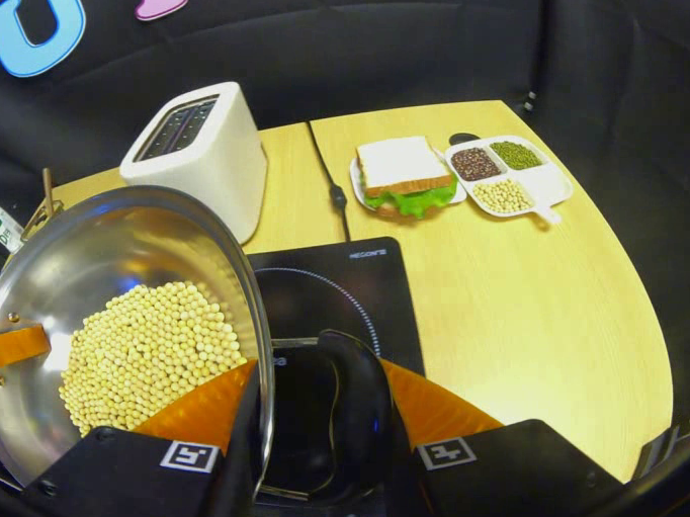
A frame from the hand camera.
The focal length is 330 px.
The estimated width of the sandwich is 0.11m.
From where the picture was taken, the black induction cooktop is about 0.29m away.
Comparing the toaster with the sandwich, the object at greater depth is the sandwich.
The straight-line distance between the black induction cooktop located at 332,286 and the toaster located at 196,155 is 0.20m.
